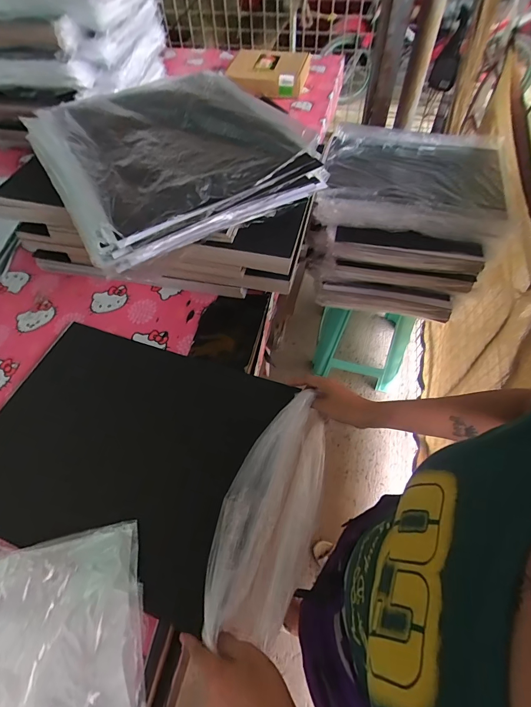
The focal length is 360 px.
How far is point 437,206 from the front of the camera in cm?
98.6

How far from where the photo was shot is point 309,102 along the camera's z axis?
1.412 meters

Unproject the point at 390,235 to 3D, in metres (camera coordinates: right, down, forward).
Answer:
(0.360, -0.339, 1.031)

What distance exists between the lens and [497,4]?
5.165 ft

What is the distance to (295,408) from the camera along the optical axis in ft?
1.892

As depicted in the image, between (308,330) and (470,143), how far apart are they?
980 millimetres

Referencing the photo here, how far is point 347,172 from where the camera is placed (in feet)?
3.719

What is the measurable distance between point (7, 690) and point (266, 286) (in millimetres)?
708

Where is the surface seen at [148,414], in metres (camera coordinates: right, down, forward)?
(-0.223, 0.116, 0.685)

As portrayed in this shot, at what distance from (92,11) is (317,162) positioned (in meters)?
0.714

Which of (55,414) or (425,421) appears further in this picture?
(55,414)

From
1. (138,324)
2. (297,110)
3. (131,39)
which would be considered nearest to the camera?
(138,324)

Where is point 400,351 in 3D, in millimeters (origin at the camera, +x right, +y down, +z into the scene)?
(585, -9, 1553)

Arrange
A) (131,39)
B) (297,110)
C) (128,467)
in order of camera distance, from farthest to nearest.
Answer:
(297,110) → (131,39) → (128,467)

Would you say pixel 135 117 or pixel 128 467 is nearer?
pixel 128 467

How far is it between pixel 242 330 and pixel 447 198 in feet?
2.387

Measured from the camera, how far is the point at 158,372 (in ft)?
2.334

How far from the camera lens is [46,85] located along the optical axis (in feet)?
3.228

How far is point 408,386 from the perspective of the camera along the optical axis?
5.635 feet

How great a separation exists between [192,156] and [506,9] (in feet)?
6.314

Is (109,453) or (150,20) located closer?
(109,453)

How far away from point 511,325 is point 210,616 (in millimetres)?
917

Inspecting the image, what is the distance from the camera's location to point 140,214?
61.0 centimetres
